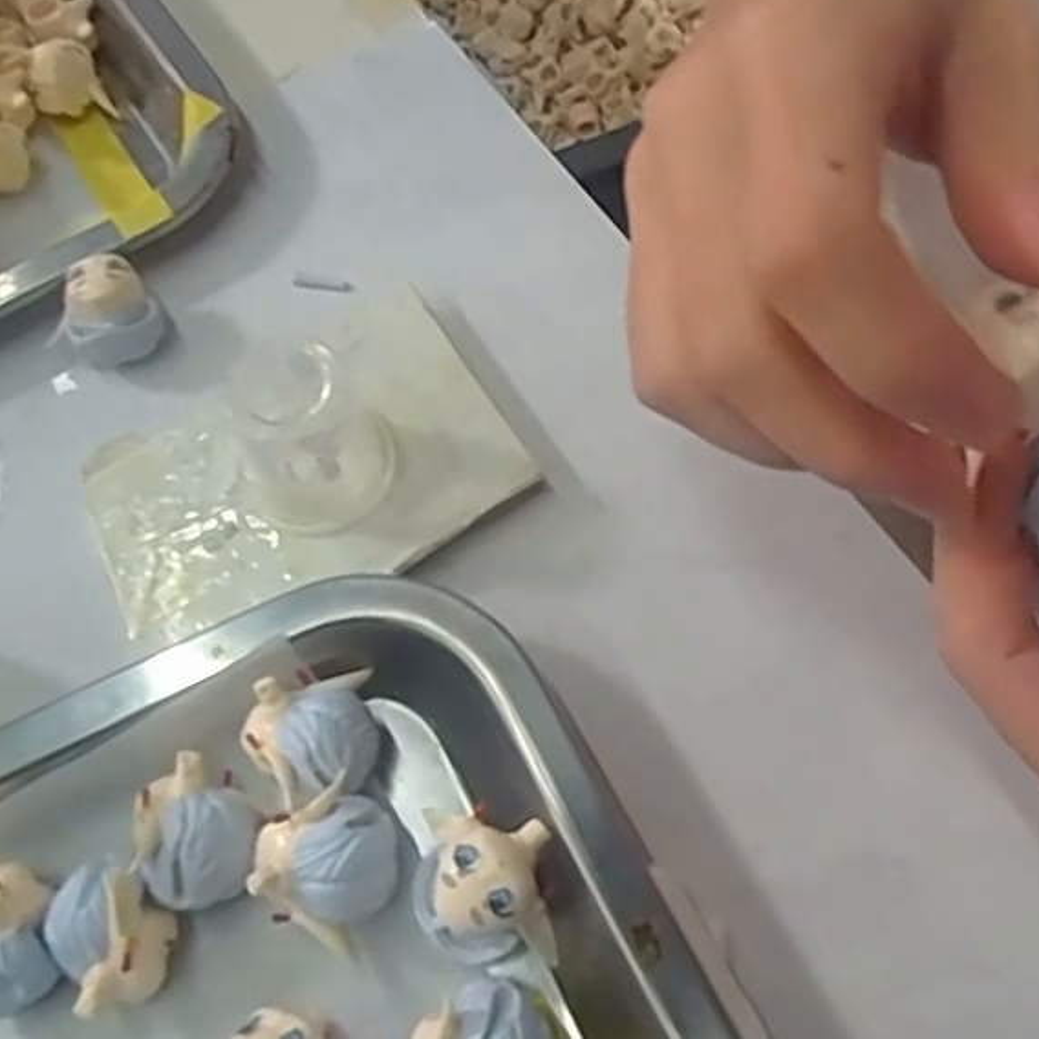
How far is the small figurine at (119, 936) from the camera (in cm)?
20.3
